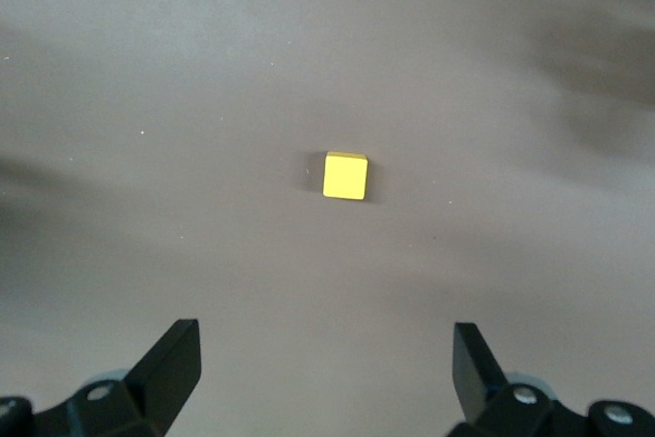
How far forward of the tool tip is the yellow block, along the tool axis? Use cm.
35.7
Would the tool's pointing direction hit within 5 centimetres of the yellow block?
Yes
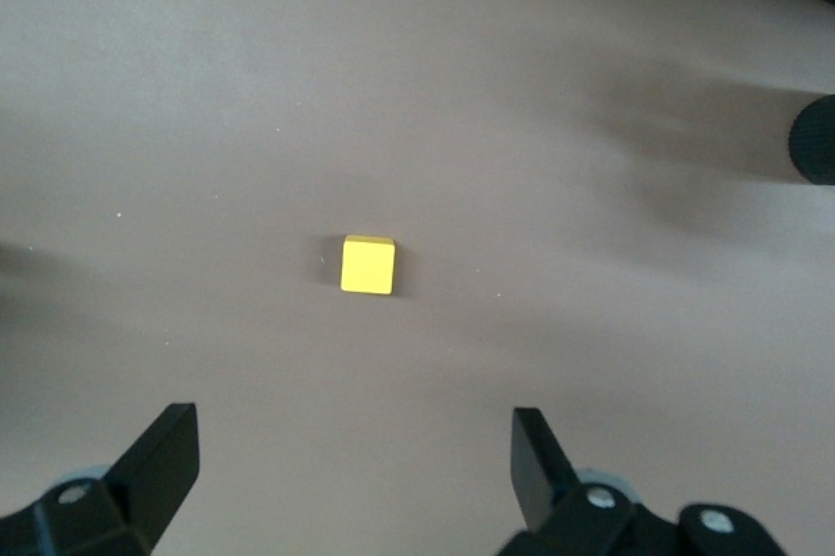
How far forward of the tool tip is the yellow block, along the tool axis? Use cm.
35.7
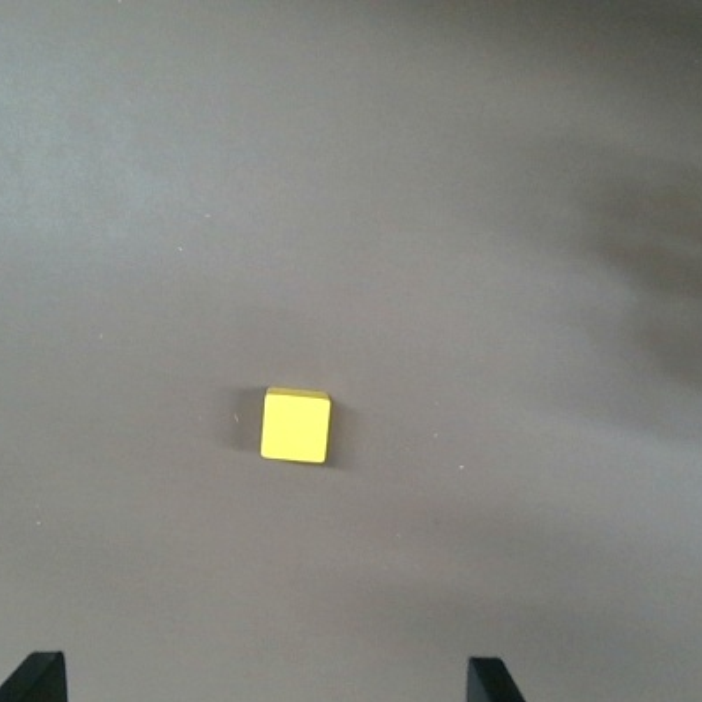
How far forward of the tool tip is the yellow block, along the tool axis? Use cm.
35.8
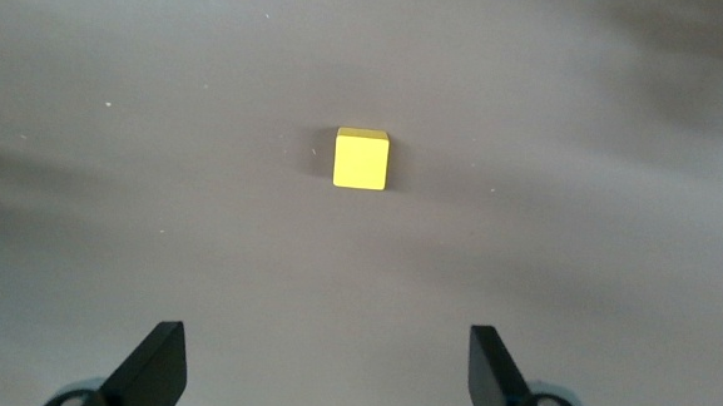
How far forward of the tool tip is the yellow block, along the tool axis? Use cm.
29.7
